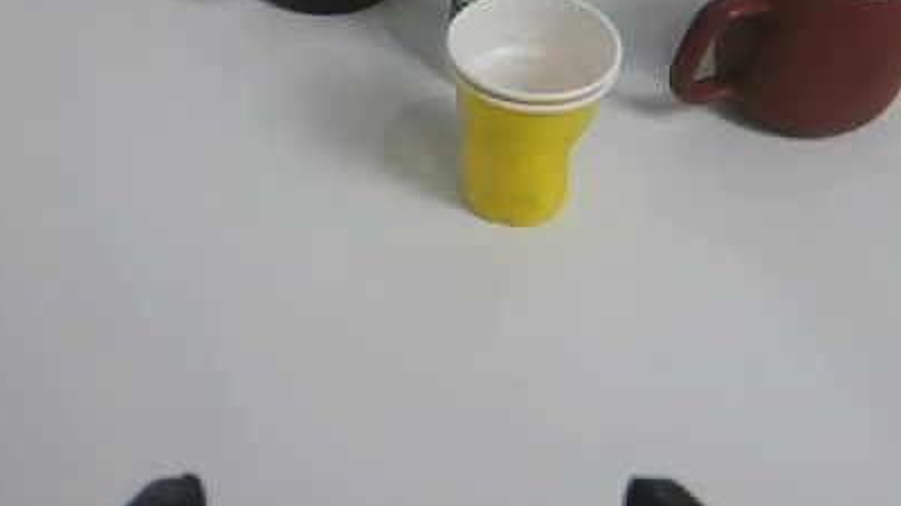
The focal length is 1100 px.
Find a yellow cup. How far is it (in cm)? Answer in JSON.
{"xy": [522, 46], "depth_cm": 48.6}
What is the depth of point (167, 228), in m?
0.487
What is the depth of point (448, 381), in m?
0.430
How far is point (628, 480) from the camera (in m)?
0.401
